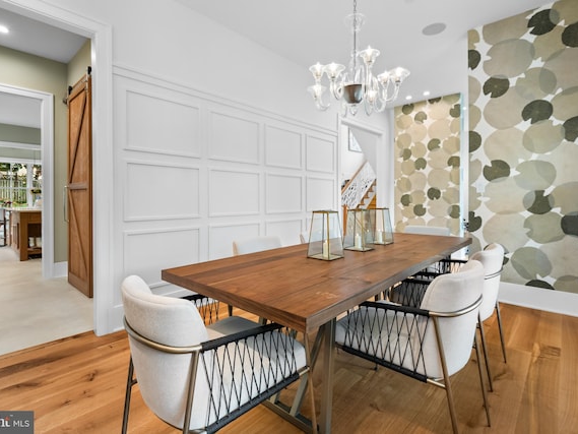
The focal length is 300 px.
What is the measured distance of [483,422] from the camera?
1.40 m

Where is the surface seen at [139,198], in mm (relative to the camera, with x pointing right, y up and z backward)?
(-1262, 155, -2547)

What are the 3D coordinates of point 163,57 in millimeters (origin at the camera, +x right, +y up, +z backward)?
(-1116, 1414, -2670)

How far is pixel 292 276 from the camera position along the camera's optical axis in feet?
4.25

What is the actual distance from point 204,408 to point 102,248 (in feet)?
6.18

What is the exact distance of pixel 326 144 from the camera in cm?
452

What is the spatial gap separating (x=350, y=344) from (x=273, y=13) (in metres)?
3.06

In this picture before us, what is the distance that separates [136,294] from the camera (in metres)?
0.86

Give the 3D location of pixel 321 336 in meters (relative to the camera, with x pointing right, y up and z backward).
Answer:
(0.15, -0.56, -1.41)

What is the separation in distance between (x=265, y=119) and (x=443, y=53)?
7.88ft

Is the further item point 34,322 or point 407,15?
point 407,15

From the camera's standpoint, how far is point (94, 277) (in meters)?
2.30

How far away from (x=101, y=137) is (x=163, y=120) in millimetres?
561

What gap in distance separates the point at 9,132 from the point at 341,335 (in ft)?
30.8

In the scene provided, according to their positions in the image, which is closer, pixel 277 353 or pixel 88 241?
pixel 277 353

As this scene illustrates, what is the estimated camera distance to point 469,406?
152 centimetres

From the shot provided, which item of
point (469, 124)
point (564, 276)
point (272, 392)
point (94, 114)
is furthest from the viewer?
point (469, 124)

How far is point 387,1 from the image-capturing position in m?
2.76

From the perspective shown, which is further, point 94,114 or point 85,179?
point 85,179

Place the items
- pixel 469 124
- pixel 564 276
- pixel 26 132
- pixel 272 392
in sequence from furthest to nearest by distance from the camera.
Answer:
pixel 26 132
pixel 469 124
pixel 564 276
pixel 272 392

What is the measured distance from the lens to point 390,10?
289 centimetres

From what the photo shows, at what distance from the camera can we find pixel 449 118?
5.14 meters

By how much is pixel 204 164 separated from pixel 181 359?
2.41 m
